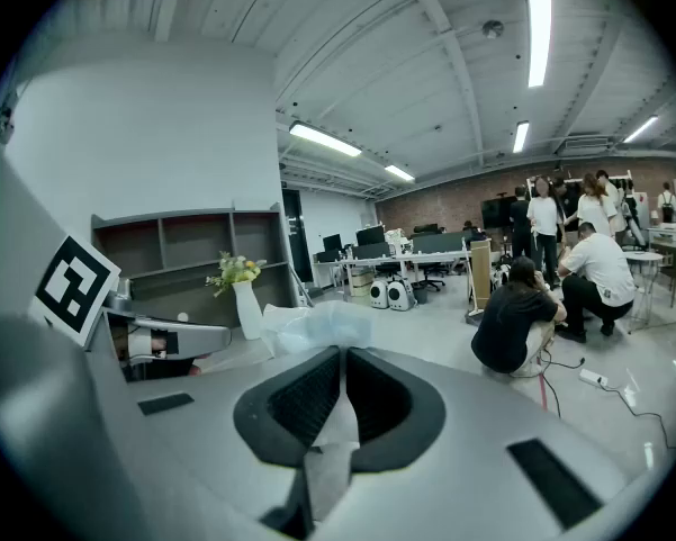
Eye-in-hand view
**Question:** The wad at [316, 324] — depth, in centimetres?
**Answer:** 10.9cm.

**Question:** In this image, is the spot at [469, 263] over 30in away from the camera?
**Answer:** Yes.

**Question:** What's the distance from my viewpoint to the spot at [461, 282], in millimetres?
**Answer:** 2922mm.

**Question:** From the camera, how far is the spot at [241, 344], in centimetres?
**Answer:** 58.2cm.

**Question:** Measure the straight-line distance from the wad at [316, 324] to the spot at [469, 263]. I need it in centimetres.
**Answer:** 209.0cm.

